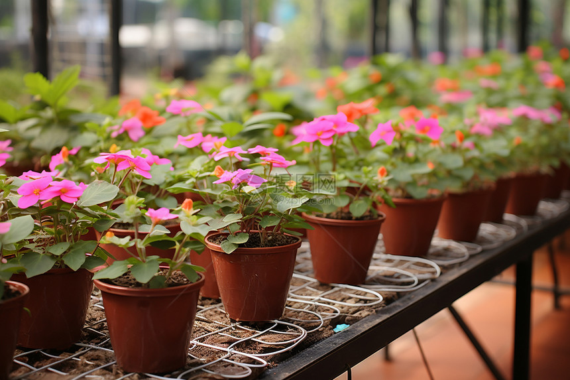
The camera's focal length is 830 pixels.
Prompt: camera to the potted plant at x=341, y=197 longer than camera to the pink flower at x=63, y=191? Answer yes or no.
Response: yes

Prompt: From the camera, how far is the green leaf at x=267, y=117? No need to be exact. Answer in a sentence.
Response: The camera is 1.39 m from the green leaf at x=267, y=117.

Prompt: How far is the point at x=268, y=236 from where the picture was taken? No need to be exact. Answer in a sentence.
Response: I'd say 1.12 m.

Prompt: How much distance separates the camera from the orange flower at x=358, y=109? No need to be exact. Tell me briefly.
Response: 1.34 m or so.

Prompt: Please compute the straight-line distance between the potted plant at x=341, y=197 and the orange flower at x=358, y=109. No need to be exact. Tell me briefly.
Response: Just about 0.18 m.

Prompt: how far away is the brown plastic pot at x=150, y=325 from the camera in this shot
No need to be exact. Tell me briefly.
Response: Around 0.96 m.

Prompt: Let me know the depth of the point at x=155, y=292. No need to be exact. Tell me briefly.
Response: About 0.95 m from the camera.

Prompt: At what distance from the camera does the point at x=398, y=204 appear? No need to be exact. Answer in a sentence.
Response: I'd say 1.38 m.

